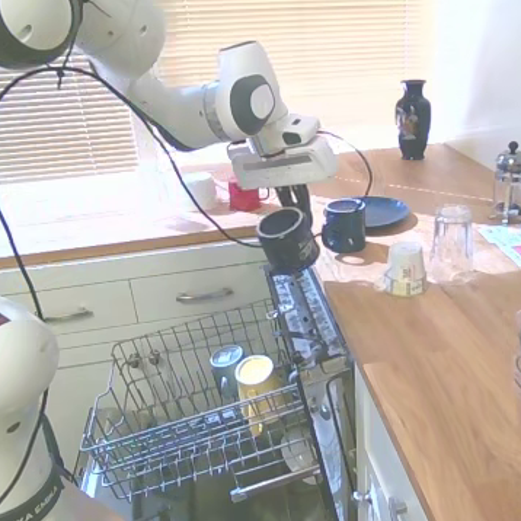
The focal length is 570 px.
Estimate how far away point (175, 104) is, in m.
0.884
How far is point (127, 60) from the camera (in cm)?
68.2
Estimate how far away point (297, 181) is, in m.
1.014
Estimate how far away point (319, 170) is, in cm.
98.1
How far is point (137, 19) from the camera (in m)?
0.653
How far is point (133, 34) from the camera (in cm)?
65.7
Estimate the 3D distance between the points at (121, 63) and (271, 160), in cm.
36.9
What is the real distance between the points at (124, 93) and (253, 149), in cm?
25.1
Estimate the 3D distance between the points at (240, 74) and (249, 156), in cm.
18.4
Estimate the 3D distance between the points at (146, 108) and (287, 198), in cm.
31.5
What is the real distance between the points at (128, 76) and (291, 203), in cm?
40.9
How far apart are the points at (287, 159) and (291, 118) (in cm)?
7.0
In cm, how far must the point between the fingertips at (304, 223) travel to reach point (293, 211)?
3.6
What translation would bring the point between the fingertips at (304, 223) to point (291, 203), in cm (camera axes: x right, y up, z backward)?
-2.4, 3.7, 3.0
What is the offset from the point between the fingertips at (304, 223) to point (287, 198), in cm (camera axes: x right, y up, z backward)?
-3.2, 4.5, 3.1
